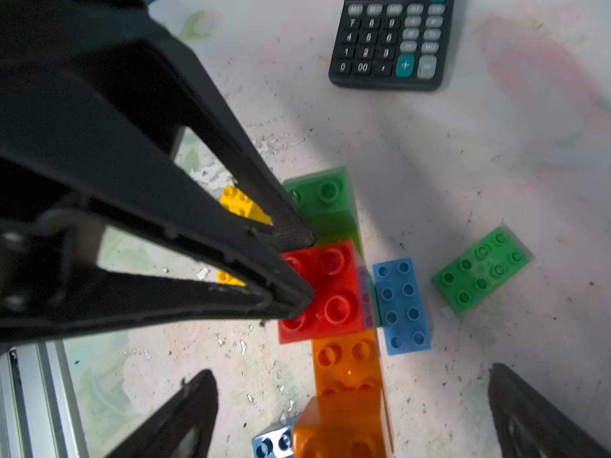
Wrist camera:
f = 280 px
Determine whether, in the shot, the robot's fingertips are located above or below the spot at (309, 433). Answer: Above
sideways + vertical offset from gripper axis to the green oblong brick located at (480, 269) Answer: Right 100 millimetres; down 35 millimetres
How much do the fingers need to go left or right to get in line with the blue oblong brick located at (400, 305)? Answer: Right 40 millimetres
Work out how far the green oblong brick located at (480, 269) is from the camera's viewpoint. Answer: 207 millimetres
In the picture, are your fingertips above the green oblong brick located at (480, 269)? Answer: No
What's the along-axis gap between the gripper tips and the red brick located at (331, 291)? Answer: 16 millimetres
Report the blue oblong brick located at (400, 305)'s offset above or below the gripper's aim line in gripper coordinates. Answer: Down 57 millimetres
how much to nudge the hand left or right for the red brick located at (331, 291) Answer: Left 6 millimetres
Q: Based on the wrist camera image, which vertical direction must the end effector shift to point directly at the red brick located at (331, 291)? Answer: Up
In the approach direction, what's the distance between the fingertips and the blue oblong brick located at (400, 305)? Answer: 97 millimetres
